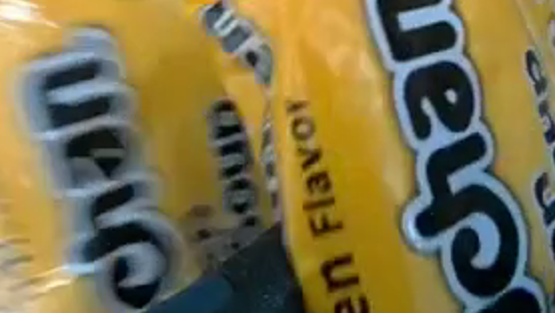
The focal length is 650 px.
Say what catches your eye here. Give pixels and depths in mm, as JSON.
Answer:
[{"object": "yellow Maruchan packet", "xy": [423, 135], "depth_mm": 76}]

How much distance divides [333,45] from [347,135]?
11mm

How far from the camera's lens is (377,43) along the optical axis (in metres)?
0.076

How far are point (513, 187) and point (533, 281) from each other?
0.040 feet

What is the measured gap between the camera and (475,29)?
80 mm

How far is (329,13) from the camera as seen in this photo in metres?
0.077

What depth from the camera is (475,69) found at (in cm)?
7.9

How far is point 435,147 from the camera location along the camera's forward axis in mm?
76

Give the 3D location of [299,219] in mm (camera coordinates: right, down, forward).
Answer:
(3, 7, 79)

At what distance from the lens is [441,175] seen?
0.251 ft

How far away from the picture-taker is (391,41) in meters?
0.076

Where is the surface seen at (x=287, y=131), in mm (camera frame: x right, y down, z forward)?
(1, -3, 79)

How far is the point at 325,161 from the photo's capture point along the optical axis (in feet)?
0.254
